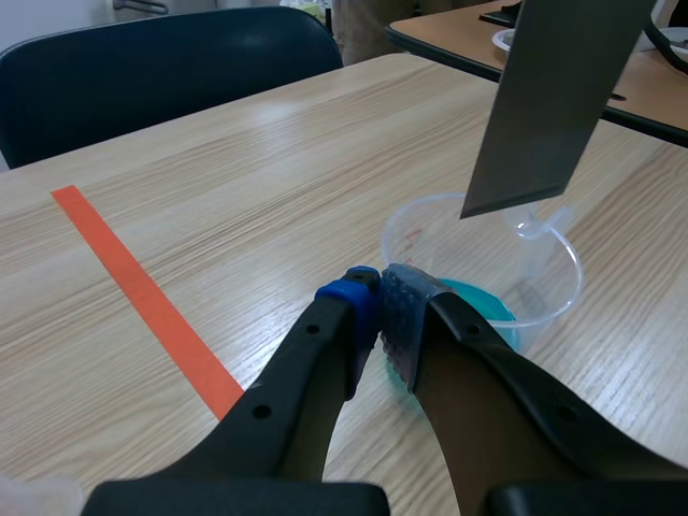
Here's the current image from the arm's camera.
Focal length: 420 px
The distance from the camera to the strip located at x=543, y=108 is 116 mm.
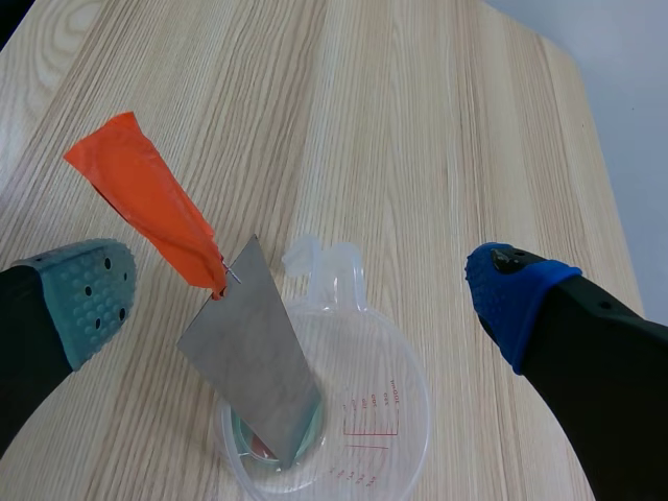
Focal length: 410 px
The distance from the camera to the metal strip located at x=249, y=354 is 153 mm.
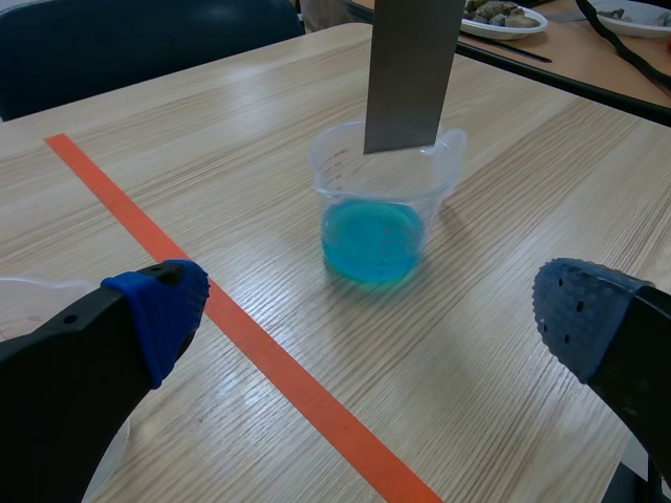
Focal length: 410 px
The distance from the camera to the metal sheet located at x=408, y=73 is 261 mm.
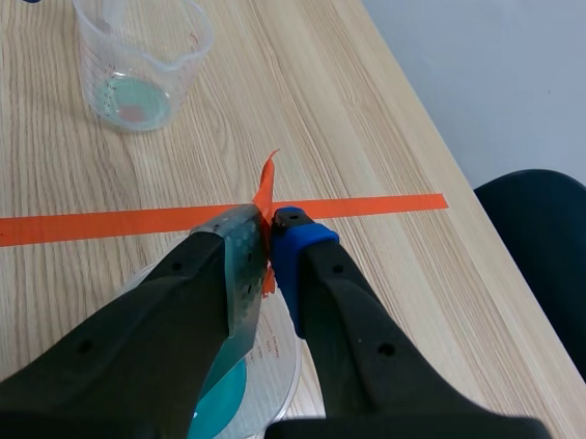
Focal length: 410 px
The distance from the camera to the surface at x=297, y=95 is 451 mm.
